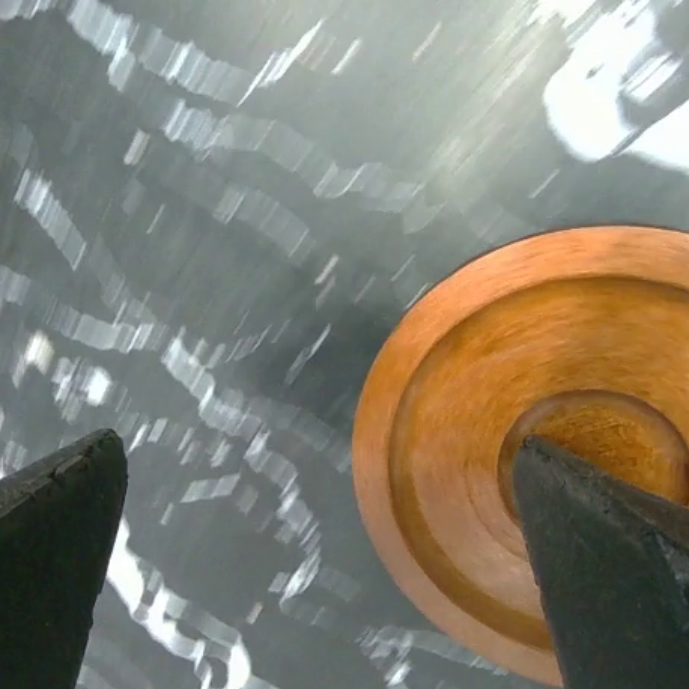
In 3D, how far are the fingertips from the ringed coaster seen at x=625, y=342? In cm, please. Answer: 6.9 cm
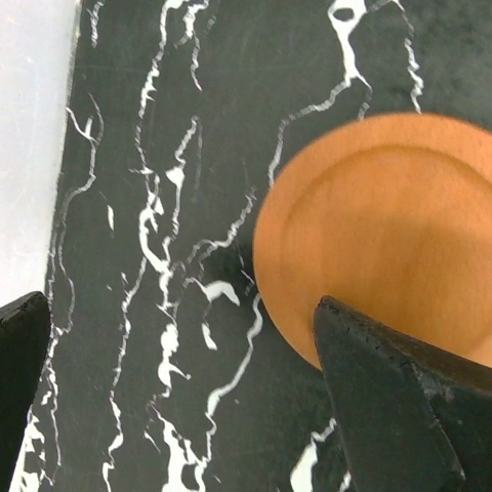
In 3D, how far are the fingertips from the plain orange-brown round wooden coaster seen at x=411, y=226? In cm, please. Answer: 7.6 cm
